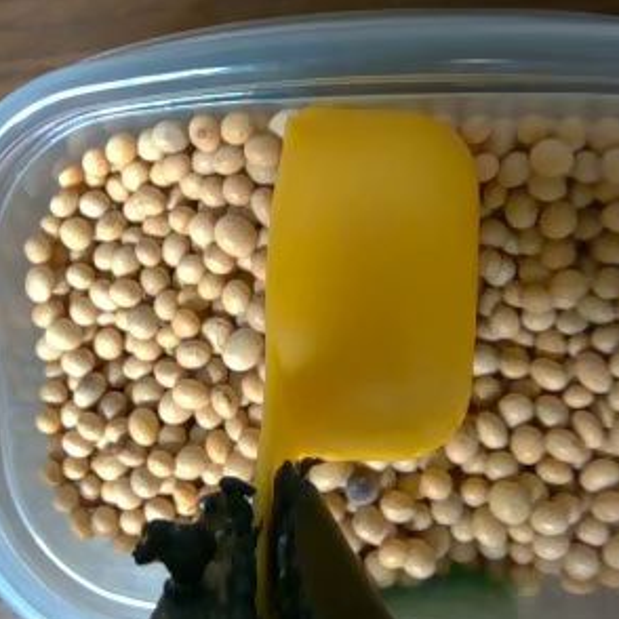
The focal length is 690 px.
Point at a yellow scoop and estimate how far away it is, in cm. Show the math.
Pixel: (371, 251)
Edge pixels: (363, 459), (381, 112)
Apparent span = √((381 - 363)² + (459 - 112)²) = 347 px
Real span ≈ 5.8 cm
Depth = focal length · real span / apparent span = 690 · 5.8 / 347 = 11.5 cm
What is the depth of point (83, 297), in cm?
14.4
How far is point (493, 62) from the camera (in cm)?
11.1
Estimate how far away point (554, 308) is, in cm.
12.7
